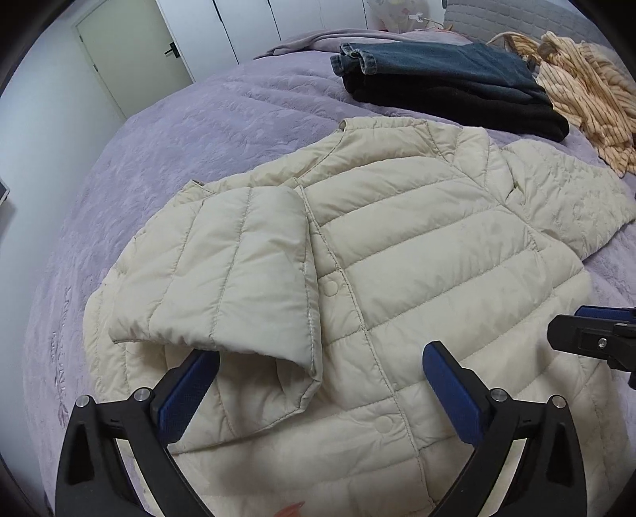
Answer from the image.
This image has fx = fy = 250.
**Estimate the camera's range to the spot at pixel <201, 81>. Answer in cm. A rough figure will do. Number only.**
80

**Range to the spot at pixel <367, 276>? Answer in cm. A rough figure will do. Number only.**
15

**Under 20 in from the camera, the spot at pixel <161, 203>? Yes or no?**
yes

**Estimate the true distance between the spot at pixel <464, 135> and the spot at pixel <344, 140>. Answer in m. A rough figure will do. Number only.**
0.14

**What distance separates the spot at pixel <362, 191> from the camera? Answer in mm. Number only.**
189

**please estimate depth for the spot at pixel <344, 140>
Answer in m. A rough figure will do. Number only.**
0.22

